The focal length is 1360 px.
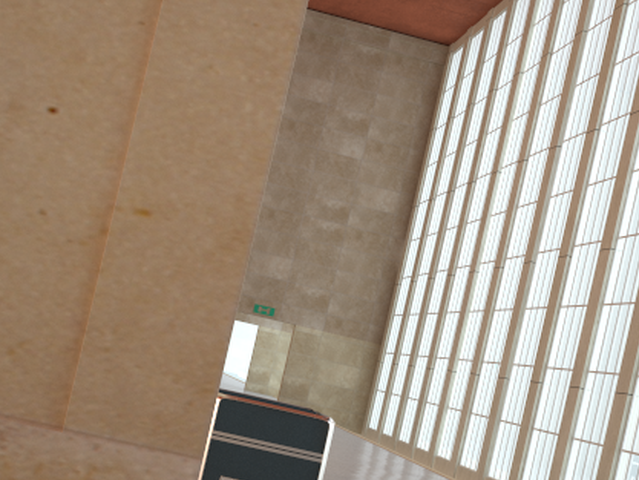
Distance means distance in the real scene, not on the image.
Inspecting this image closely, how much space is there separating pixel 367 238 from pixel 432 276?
7.82 metres

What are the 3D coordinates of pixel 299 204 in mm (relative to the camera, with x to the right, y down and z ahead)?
(-877, -1524, 59880)

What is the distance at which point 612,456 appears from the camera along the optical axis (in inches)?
1173

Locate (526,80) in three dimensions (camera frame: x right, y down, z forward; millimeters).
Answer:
(6996, -5359, 46421)

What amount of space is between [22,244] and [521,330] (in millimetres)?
35254

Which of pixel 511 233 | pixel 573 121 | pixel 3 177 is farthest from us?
pixel 511 233

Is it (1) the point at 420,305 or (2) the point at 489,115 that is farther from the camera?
(1) the point at 420,305

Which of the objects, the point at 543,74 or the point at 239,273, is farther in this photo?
the point at 543,74

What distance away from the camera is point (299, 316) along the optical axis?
5955cm

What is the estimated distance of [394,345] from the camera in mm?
57704

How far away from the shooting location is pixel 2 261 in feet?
17.0

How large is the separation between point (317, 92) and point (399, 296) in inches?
381

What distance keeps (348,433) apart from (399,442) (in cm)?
399

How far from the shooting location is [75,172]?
5.23 meters

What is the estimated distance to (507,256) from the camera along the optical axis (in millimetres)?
43178

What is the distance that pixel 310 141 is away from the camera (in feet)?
197

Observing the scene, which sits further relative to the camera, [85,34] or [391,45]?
[391,45]

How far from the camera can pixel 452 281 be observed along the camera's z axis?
49613mm

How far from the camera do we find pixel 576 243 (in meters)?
36.6

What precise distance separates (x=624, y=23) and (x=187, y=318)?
33.7 m

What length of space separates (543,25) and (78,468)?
1673 inches

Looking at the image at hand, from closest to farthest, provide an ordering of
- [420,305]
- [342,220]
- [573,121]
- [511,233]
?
[573,121] < [511,233] < [420,305] < [342,220]

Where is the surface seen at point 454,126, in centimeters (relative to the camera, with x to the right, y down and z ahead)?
(557, -465, 5651)
